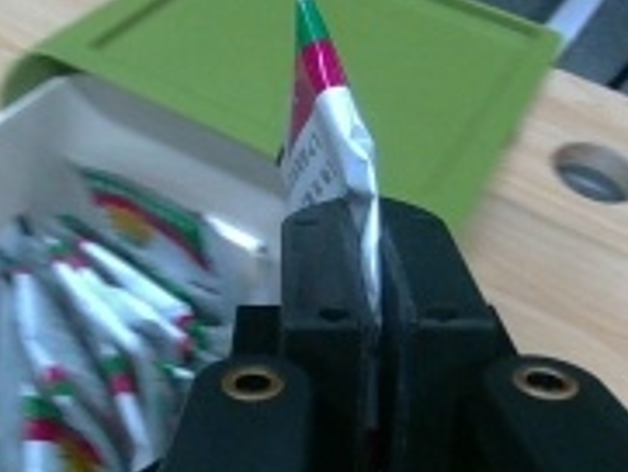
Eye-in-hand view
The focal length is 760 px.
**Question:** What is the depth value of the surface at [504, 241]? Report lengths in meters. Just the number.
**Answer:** 0.38

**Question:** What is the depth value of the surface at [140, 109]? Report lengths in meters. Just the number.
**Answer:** 0.23

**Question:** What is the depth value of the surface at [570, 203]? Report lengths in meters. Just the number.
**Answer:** 0.40

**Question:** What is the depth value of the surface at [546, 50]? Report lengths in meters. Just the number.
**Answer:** 0.26

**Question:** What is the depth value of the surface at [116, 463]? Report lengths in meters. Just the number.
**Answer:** 0.21

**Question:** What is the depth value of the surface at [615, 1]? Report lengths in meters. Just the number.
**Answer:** 1.83

